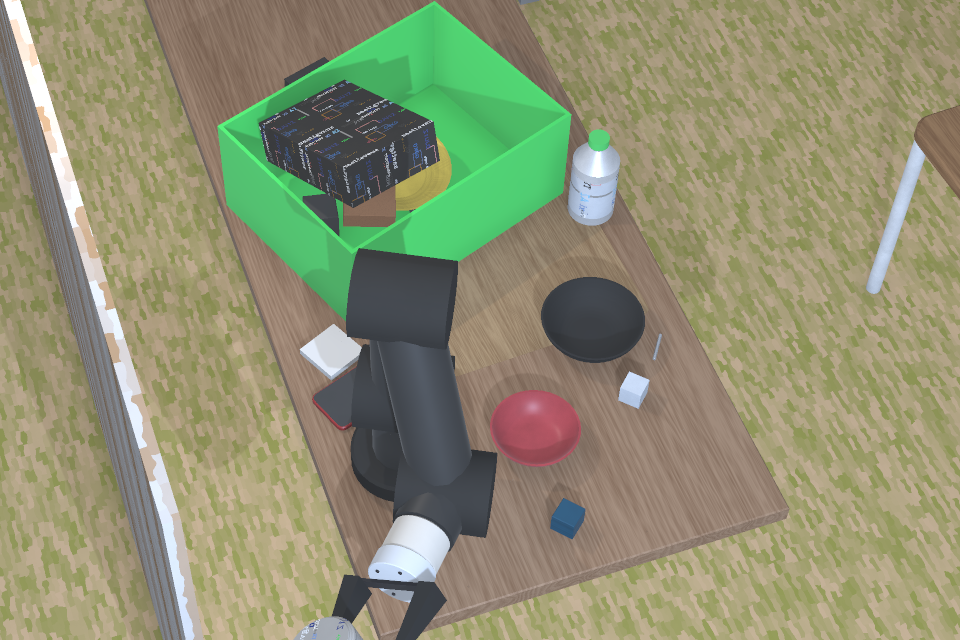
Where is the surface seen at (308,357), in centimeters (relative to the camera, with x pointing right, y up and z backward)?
(-23.7, -5.2, -252.3)

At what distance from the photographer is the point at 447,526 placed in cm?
221.5

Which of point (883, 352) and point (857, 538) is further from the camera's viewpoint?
point (883, 352)

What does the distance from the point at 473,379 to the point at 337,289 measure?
0.227 metres

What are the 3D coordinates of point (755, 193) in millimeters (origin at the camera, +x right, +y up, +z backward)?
(563, 259, -3732)

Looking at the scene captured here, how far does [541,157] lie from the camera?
103.00 inches

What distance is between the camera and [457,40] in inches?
107.24

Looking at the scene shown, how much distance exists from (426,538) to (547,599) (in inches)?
39.39

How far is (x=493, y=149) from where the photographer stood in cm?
277.5

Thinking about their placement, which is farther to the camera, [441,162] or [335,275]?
[441,162]

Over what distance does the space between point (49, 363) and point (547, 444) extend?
51.90 inches

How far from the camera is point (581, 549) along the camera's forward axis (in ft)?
7.758

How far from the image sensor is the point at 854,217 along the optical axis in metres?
3.702

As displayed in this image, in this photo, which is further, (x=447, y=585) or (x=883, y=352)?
(x=883, y=352)

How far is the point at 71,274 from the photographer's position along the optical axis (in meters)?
2.633

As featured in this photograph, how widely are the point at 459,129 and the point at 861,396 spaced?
1.076 metres

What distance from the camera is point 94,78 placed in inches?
152.13

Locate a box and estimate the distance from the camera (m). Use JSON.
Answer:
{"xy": [349, 142], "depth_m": 2.510}
